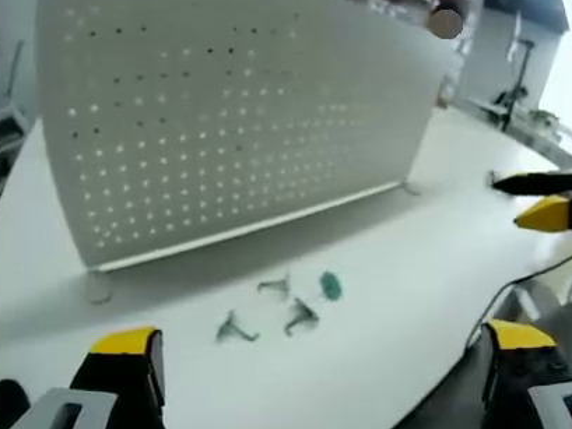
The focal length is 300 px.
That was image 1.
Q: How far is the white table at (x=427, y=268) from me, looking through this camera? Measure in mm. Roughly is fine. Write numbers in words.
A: four hundred seventy millimetres
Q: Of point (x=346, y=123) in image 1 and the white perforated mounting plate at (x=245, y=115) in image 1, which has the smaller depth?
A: the white perforated mounting plate at (x=245, y=115) in image 1
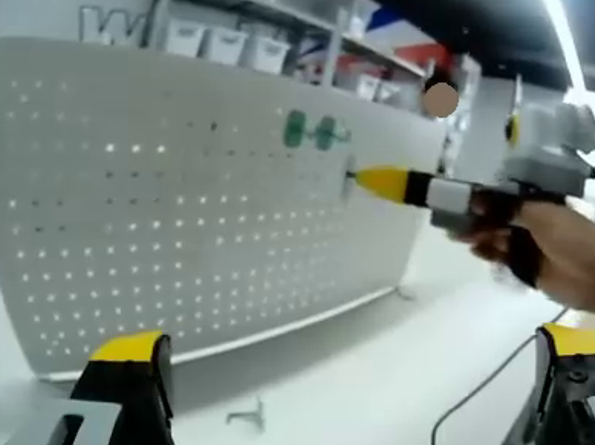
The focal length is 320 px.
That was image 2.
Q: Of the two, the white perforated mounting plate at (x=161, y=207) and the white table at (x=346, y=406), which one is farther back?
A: the white table
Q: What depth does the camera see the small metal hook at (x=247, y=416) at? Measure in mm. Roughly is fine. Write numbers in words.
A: three hundred forty-one millimetres
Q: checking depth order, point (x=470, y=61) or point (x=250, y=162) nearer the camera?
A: point (x=250, y=162)
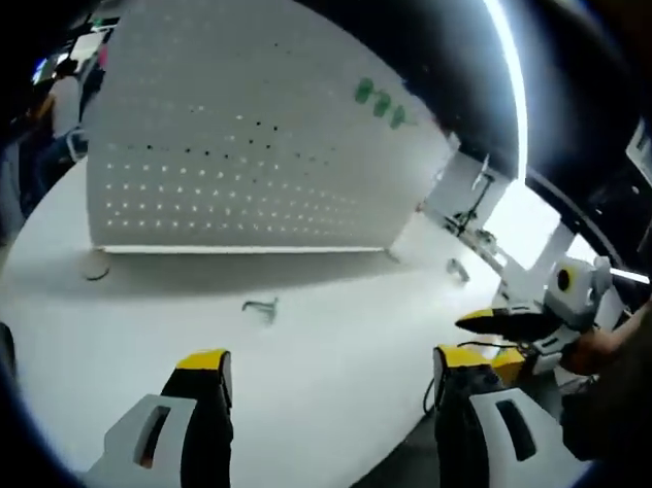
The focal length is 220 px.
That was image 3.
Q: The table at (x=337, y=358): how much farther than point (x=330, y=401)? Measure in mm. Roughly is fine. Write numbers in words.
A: fifty-nine millimetres
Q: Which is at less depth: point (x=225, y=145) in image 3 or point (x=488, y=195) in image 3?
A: point (x=225, y=145) in image 3
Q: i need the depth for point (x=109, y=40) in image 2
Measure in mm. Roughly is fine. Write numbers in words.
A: one thousand nine hundred sixty-six millimetres
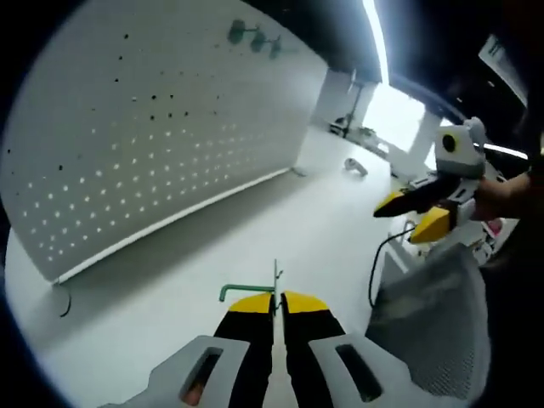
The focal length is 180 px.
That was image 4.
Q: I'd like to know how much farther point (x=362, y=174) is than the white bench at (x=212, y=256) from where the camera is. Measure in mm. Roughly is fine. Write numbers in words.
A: five hundred fifty-one millimetres
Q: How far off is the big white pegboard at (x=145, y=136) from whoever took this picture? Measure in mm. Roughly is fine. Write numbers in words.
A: one hundred sixty-nine millimetres
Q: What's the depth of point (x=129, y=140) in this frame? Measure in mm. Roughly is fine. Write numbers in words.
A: one hundred fifty-two millimetres
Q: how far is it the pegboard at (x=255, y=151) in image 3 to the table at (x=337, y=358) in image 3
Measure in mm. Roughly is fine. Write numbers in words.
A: two hundred eighty-nine millimetres
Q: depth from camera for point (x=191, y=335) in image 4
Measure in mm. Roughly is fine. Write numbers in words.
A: one hundred fifty-two millimetres
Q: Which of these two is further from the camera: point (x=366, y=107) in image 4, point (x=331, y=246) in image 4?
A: point (x=366, y=107) in image 4
